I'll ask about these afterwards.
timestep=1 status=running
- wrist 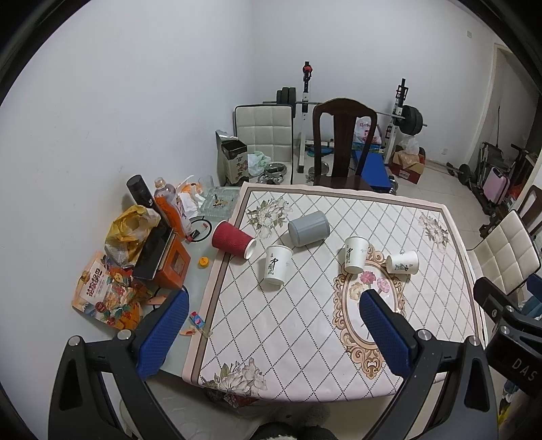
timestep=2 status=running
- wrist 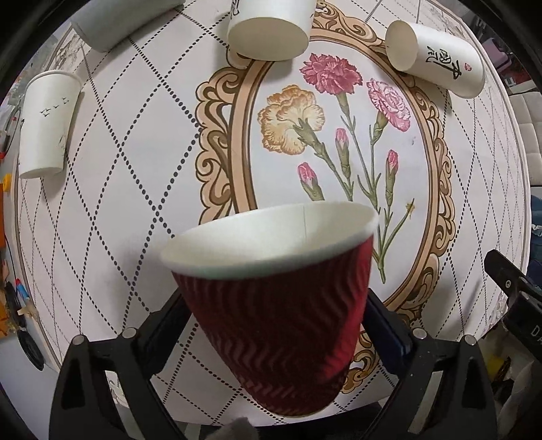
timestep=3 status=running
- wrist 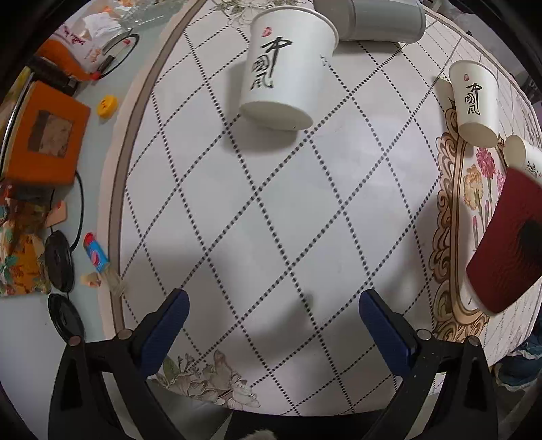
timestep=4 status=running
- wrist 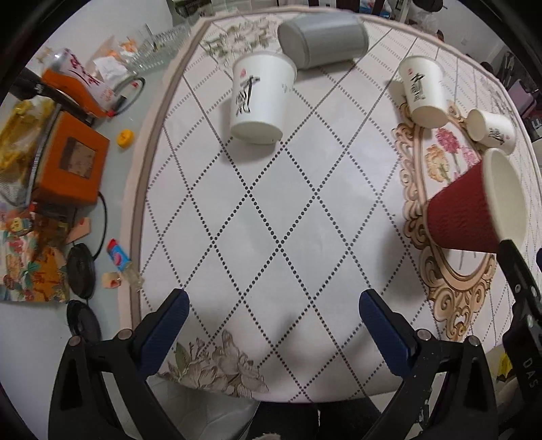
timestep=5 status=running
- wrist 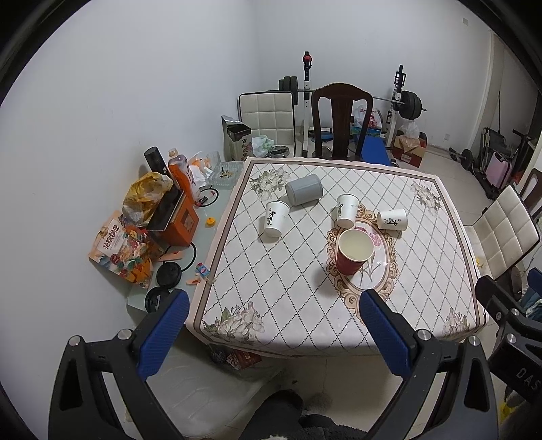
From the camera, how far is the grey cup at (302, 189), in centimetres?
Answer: I'd estimate 64.0 cm.
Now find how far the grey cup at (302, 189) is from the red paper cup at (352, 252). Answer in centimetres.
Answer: I get 27.5 cm.
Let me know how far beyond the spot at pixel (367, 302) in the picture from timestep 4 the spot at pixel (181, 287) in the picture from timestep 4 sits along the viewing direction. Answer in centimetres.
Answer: It's 11.4 cm deeper.
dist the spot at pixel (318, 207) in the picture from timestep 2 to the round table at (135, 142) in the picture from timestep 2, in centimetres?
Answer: 14.0 cm
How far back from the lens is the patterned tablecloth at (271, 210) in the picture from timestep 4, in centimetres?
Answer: That's 21.3 cm.
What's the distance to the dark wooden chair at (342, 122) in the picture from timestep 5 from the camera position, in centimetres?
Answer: Estimated at 123.0 cm.
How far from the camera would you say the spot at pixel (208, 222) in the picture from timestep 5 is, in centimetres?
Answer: Roughly 68.2 cm.
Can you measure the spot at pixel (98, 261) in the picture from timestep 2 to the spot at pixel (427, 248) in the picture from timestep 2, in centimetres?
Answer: About 27.6 cm apart.
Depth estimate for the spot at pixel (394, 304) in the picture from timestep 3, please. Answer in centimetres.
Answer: 15.4 cm or so.
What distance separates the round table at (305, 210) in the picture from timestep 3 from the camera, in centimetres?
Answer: The depth is 15.5 cm.
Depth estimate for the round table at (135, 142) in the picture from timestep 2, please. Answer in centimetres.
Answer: That's 12.0 cm.
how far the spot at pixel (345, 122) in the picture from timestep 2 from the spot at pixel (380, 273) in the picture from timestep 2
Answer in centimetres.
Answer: Estimated: 11.3 cm.
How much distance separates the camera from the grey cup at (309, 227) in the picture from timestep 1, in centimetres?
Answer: The grey cup at (309, 227) in the picture from timestep 1 sits about 57.5 cm away.
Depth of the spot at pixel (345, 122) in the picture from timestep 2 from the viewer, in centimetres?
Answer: About 12.7 cm.
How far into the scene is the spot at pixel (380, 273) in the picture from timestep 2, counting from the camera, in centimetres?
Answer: It's 13.9 cm away.
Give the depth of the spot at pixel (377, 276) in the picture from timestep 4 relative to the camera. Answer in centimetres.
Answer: It's about 19.3 cm away.
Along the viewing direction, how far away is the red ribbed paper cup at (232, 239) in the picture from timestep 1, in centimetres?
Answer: 56.9 cm, roughly.
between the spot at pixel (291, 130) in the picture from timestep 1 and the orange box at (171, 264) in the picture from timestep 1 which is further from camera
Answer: My answer is the spot at pixel (291, 130) in the picture from timestep 1.
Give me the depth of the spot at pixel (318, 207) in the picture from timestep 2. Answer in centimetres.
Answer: Somewhere near 12.7 cm.
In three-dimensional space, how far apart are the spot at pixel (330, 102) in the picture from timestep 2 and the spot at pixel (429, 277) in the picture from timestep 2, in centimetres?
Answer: Roughly 16.8 cm.
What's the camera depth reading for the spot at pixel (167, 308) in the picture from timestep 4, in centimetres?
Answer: About 8.5 cm.
